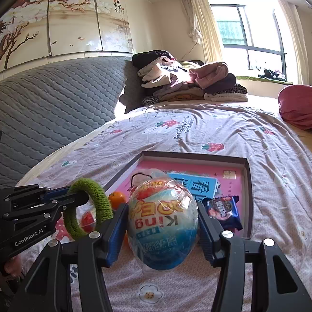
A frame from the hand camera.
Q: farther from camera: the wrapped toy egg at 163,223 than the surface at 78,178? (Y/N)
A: N
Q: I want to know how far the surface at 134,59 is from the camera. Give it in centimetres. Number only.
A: 131.2
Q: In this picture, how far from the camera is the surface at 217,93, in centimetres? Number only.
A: 106.6
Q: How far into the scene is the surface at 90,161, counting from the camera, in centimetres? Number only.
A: 51.3
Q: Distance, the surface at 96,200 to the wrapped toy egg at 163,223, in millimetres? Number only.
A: 97
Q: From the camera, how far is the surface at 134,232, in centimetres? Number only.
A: 8.6
